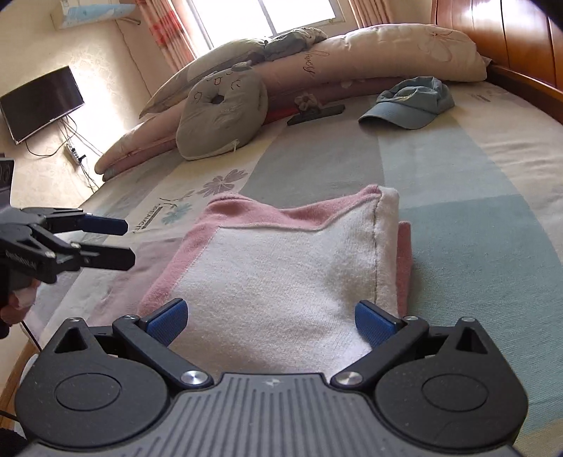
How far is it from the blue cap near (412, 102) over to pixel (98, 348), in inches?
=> 23.3 inches
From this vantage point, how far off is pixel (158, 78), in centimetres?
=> 226.2 centimetres
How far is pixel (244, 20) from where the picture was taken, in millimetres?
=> 1938 millimetres
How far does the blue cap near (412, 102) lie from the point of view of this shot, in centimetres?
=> 42.8 centimetres
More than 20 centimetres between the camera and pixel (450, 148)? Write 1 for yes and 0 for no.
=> 1
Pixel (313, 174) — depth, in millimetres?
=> 402 millimetres
